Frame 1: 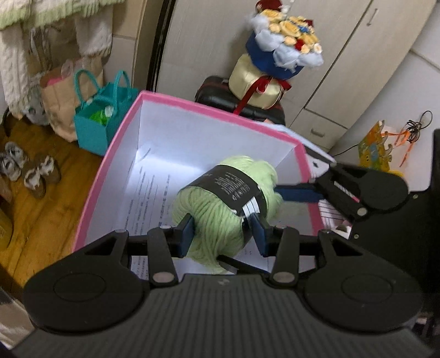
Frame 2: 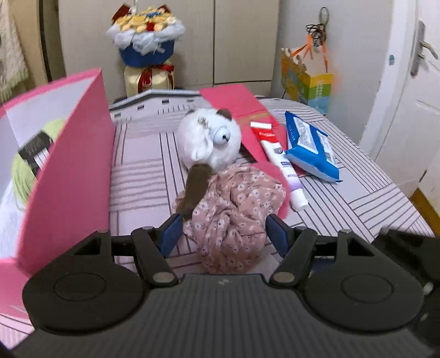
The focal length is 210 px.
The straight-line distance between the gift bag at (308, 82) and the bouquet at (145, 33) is 0.555 meters.
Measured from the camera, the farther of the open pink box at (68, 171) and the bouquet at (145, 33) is the bouquet.
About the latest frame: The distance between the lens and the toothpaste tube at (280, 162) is 0.225 meters.
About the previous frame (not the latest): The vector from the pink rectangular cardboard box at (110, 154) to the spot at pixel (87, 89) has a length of 0.838 meters.
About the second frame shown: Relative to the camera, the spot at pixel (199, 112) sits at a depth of 0.217 meters.
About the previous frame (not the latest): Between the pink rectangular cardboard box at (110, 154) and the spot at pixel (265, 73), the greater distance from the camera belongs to the spot at pixel (265, 73).
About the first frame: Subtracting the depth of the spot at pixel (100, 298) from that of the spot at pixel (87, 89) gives 0.678 meters.
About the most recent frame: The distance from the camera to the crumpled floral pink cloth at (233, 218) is 0.138 meters.
